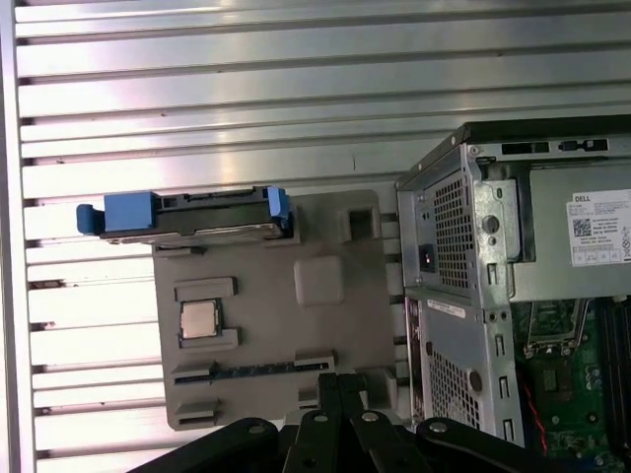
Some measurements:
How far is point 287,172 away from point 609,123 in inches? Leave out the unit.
9.9
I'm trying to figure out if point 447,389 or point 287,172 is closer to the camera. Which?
point 447,389
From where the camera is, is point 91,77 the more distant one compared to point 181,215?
Yes
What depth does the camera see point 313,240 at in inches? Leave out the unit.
14.6
